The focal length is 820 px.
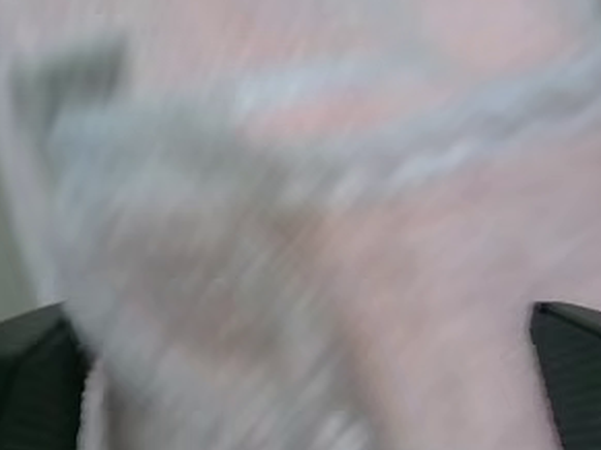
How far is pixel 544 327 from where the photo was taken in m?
0.098

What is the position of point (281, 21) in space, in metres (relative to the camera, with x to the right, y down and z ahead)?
(-0.003, -0.033, 0.135)

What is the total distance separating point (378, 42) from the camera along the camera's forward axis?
13.4 centimetres

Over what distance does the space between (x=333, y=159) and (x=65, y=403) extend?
0.049 metres

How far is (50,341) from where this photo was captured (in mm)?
83

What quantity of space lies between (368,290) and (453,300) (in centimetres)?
1.1

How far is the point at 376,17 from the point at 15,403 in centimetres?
9.3

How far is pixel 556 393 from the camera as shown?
0.318 ft

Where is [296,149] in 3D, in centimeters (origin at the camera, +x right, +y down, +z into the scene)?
(-0.1, -1.0, 11.3)

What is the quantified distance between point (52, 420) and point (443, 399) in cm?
4.7

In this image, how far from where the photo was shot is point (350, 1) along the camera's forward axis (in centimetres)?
14.1

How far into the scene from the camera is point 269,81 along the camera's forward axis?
124mm

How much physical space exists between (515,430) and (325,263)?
0.100 ft

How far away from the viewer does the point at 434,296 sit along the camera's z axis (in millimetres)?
106

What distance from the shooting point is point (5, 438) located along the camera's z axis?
6.8 centimetres

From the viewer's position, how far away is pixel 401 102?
124mm

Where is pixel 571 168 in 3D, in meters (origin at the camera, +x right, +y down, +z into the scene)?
(0.038, -0.008, 0.120)

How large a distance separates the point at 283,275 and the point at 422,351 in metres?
0.020
